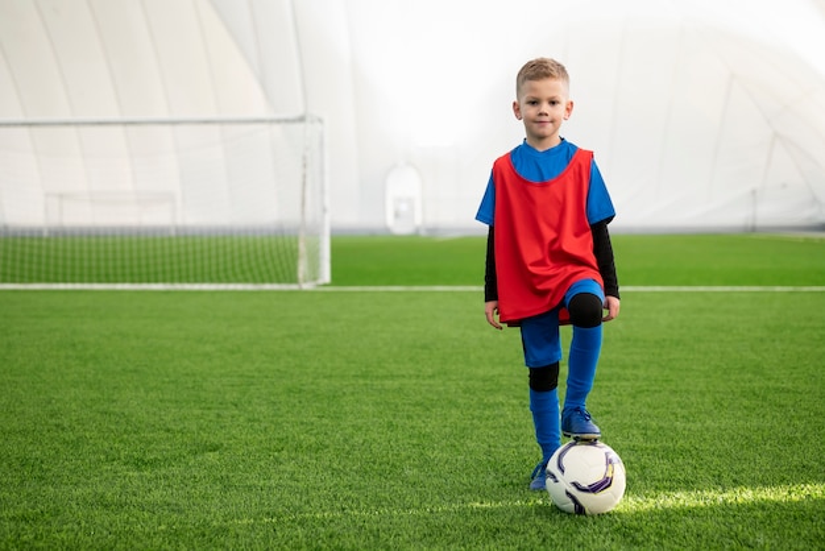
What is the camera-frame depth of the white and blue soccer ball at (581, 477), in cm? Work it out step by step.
Edge pixels: (545, 477), (626, 477)
Physical size across the view: about 23.1 cm
Size in the image = 626 - 545 = 81 px
Focal length: about 850 px
Depth = focal length * physical size / size in the image = 850 * 23.1 / 81 = 242.4 cm
